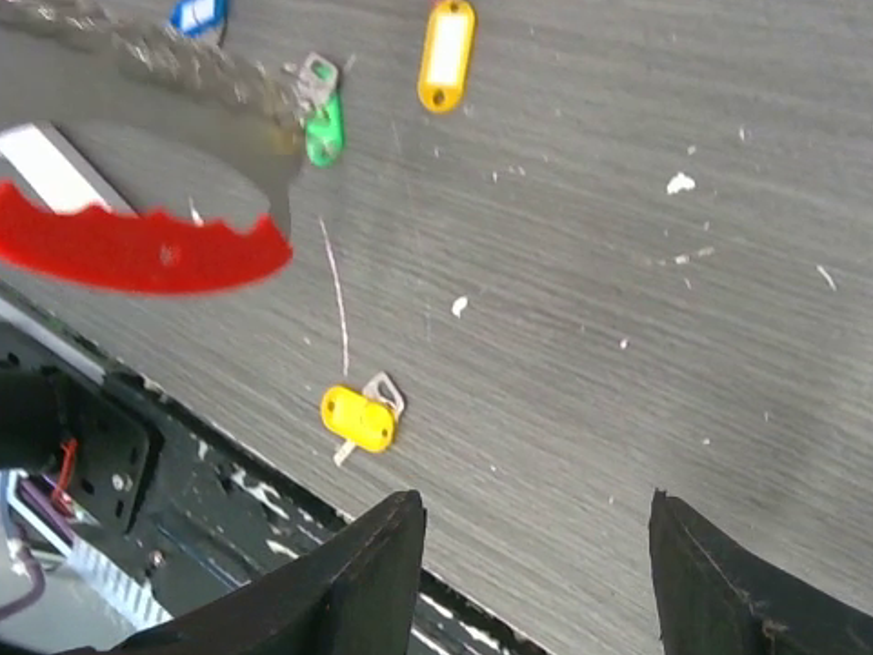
Asked which side of the blue-tagged key at (200,11) the yellow-tagged key at (448,51) is on, which answer would be the truth, right or left?
Answer:
right
With left and right reversed by mistake, which of the yellow-tagged key at (448,51) or the blue-tagged key at (200,11) would be picked as 'the one on the left'?
Answer:
the yellow-tagged key
